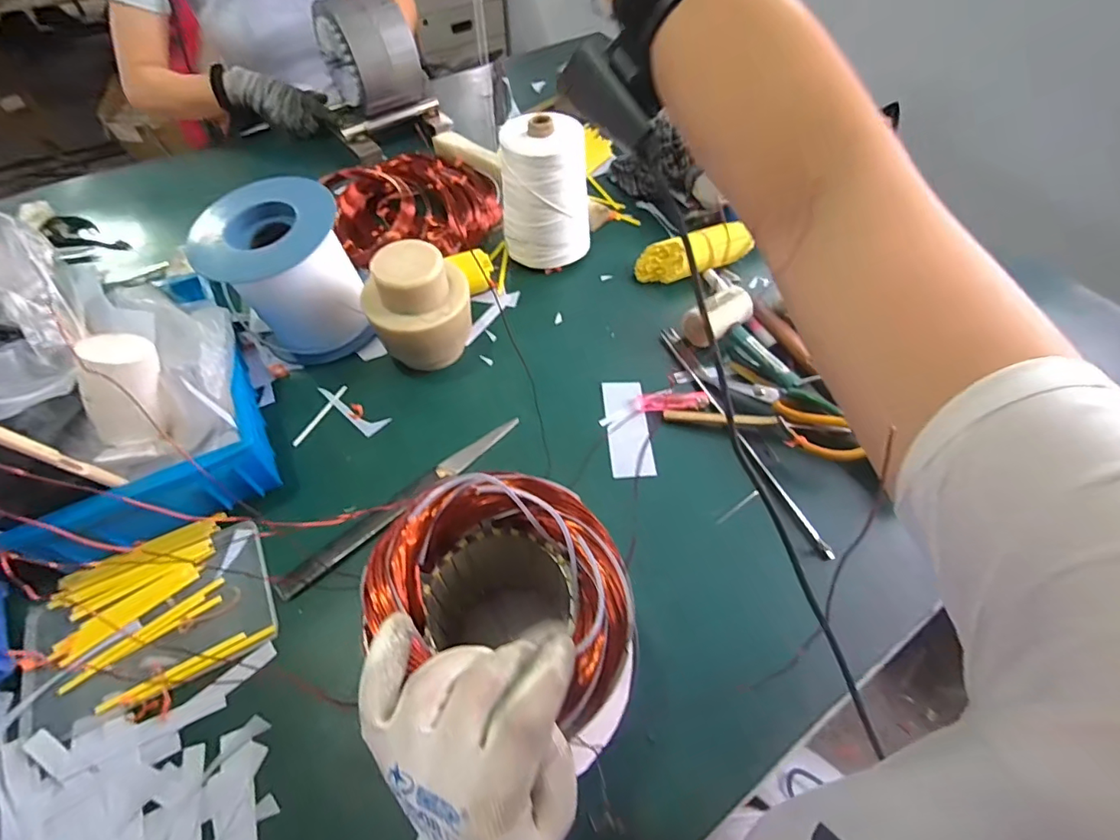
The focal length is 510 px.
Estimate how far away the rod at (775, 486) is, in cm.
54.7
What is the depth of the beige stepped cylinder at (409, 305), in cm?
54.8
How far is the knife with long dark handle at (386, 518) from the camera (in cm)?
49.4
